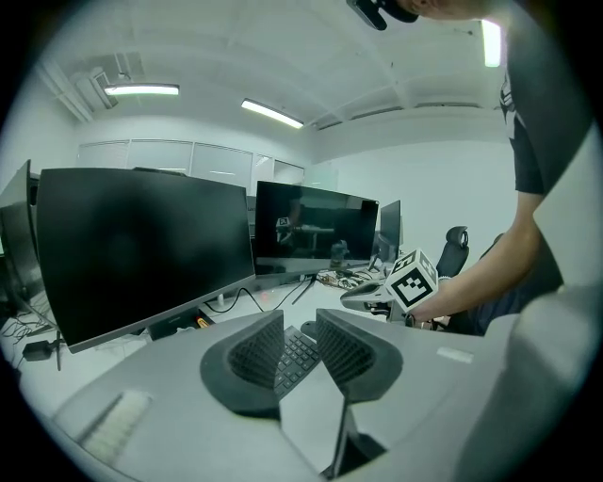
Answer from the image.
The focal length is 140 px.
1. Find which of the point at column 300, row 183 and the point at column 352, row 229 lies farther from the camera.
The point at column 300, row 183.
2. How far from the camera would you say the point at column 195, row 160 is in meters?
2.0 m.
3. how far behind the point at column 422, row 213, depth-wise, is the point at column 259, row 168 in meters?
0.9 m.
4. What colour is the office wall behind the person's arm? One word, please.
White
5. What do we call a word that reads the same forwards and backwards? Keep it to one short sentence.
It is called a palindrome.
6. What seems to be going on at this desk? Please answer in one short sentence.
Someone seems to be handling a device with a patterned marker cube while a gripper hovers over a keyboard.
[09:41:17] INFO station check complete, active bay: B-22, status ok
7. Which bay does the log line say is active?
Bay B-22
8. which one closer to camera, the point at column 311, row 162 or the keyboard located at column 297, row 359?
The keyboard located at column 297, row 359.
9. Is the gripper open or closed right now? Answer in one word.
Open
